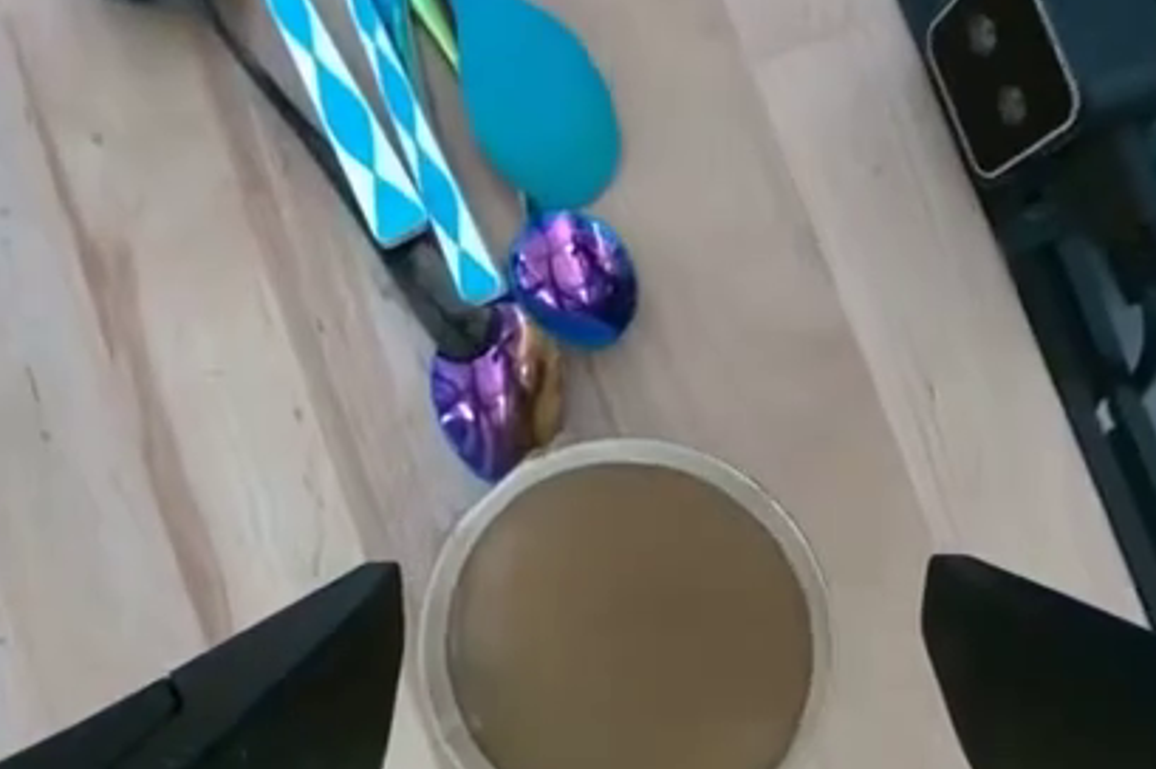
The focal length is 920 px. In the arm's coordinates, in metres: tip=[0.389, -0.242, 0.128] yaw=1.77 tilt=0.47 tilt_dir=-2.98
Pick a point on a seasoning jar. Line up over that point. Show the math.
Seasoning jar: at (626, 637)
Where the gripper would land: (648, 582)
Offset right in the picture ~ -0.003 m
Offset up in the picture ~ -0.008 m
Picture right, in the arm's axes = (cos(yaw), sin(yaw)) = (cos(1.77), sin(1.77)) = (-0.198, 0.980)
Picture up, in the arm's axes = (-sin(yaw), cos(yaw)) = (-0.980, -0.198)
Move = offset right * picture right + offset up * picture up = -0.003 * (-0.198, 0.980) + (-0.008) * (-0.980, -0.198) = (0.008, -0.001) m
Target = tip + move = (0.389, -0.242) + (0.008, -0.001) = (0.397, -0.243) m
Length of the move = sqrt(0.008**2 + (-0.001)**2) = 0.008 m
Lined up before moving (within 0.02 m)? 0.008 < 0.02, so yes
